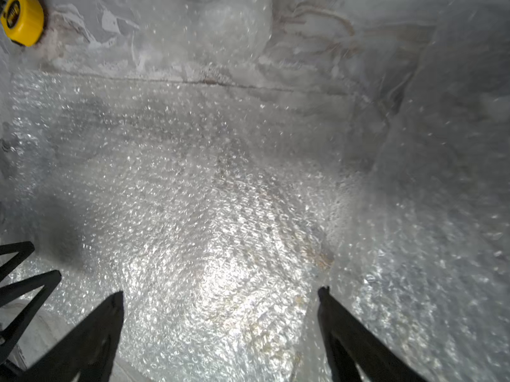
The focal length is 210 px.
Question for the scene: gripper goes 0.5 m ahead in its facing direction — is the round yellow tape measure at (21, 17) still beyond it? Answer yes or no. no
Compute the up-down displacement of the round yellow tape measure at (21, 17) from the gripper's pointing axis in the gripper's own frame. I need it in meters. 0.147 m up
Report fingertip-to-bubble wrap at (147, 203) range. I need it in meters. 0.171 m
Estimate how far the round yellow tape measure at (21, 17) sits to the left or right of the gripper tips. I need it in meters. 0.258 m to the left
